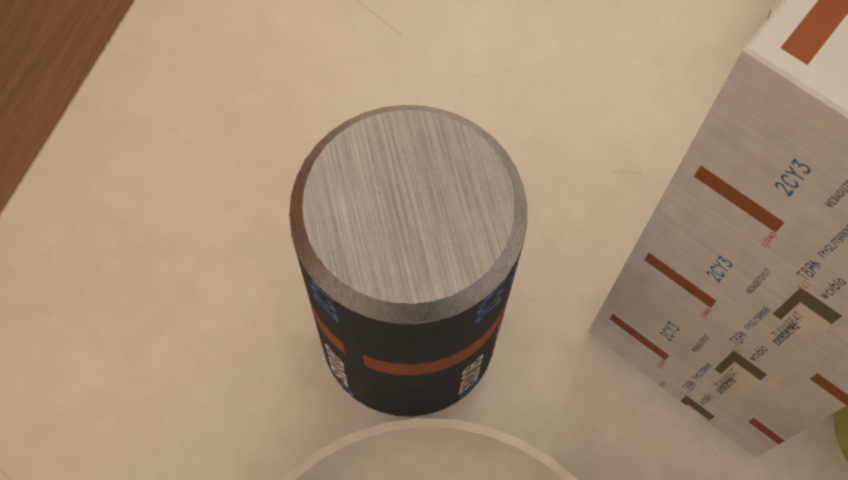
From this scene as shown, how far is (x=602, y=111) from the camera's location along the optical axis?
0.430 metres

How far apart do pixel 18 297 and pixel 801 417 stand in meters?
0.288

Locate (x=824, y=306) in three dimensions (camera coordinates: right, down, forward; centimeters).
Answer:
(10.4, 1.7, 26.5)

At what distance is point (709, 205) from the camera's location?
26.5 centimetres

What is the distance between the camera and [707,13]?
0.450m

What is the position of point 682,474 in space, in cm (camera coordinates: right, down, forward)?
(9.4, 8.6, 37.3)

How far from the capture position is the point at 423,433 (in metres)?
0.340

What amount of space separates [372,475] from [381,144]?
12.6cm

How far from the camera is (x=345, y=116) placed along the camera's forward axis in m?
0.427

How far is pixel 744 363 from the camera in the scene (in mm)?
322

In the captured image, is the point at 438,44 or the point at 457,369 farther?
the point at 438,44

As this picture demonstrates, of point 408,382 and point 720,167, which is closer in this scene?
point 720,167

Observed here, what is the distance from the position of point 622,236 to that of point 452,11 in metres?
0.126

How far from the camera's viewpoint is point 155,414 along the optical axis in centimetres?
37.9

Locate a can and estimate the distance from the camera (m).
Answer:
[408,253], 0.273 m

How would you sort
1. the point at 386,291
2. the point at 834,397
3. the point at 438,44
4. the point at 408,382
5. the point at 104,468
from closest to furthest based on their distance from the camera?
the point at 386,291
the point at 834,397
the point at 408,382
the point at 104,468
the point at 438,44

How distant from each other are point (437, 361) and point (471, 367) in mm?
33

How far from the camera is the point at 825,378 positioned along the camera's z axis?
0.963ft
